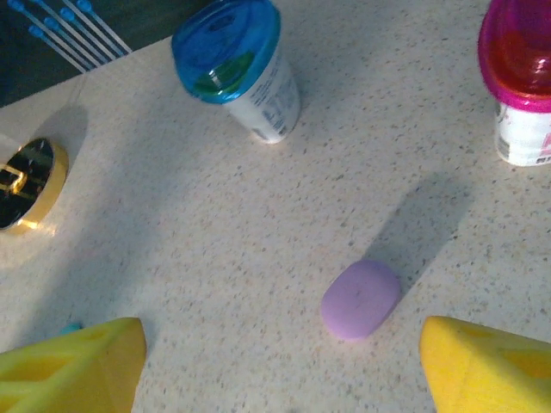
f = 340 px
- If only the gripper can be moved, which way, right or left, should it go in the camera image to line up with the pink-lidded cup at [523, 129]?
- right
- Pulling a string tight with the blue-lidded cup at [258, 95] as the anchor and the pink-lidded cup at [523, 129] as the far end, which way does it stretch in the image, right or left?
- right
